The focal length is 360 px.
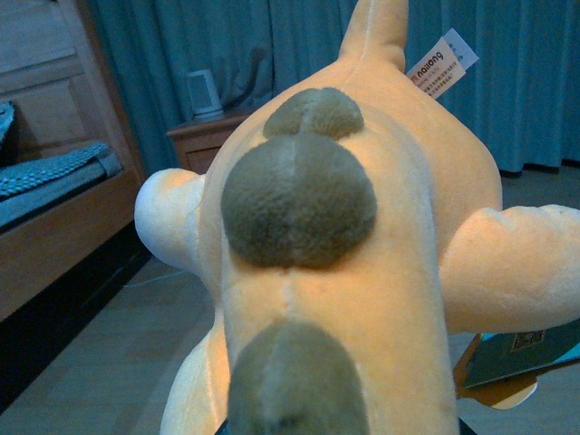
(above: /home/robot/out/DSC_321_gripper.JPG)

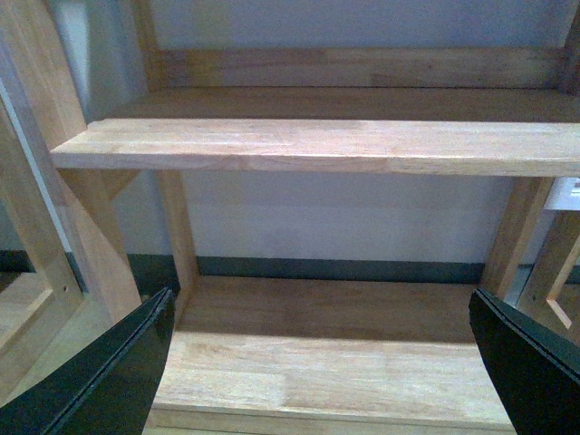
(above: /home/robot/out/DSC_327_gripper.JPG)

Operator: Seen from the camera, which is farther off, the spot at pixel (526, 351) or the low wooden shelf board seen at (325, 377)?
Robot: the low wooden shelf board seen at (325, 377)
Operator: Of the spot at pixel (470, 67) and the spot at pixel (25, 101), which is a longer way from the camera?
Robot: the spot at pixel (470, 67)
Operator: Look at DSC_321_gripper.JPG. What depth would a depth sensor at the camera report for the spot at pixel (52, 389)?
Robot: approx. 38.9 inches
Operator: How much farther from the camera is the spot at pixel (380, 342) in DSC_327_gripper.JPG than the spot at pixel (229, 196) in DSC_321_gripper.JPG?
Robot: 22.8 inches
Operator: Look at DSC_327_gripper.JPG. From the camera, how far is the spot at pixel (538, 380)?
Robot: approx. 2.9 inches
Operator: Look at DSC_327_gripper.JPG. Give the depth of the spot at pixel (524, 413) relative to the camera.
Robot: approx. 3.1 inches
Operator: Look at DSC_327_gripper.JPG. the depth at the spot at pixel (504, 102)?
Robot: approx. 18.3 inches
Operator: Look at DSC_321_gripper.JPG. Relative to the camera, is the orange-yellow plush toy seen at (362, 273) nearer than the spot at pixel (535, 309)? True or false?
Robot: true
